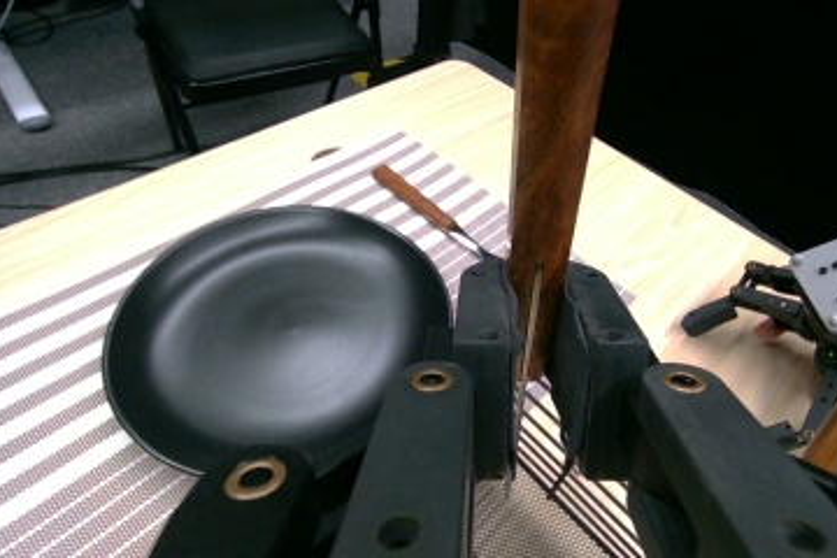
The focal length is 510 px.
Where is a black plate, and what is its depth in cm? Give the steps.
Location: (270, 319)
Edge pixels: (179, 465), (351, 214)
Size in the image = sqrt((351 - 179)^2 + (465 - 214)^2) = 304 px
Actual size: about 20.2 cm
Depth = focal length * actual size / size in the image = 510 * 20.2 / 304 = 33.9 cm
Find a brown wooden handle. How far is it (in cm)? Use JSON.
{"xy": [387, 177], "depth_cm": 45.3}
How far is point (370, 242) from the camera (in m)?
0.384
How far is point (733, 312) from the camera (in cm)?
37.4
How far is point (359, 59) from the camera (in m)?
1.070
